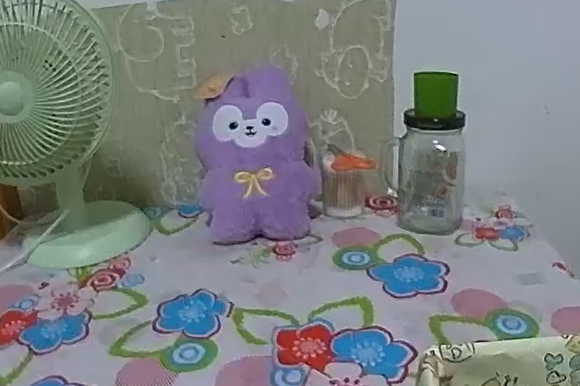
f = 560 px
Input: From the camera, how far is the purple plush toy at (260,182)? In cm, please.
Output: 62.8
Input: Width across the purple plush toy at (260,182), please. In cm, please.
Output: 12.6
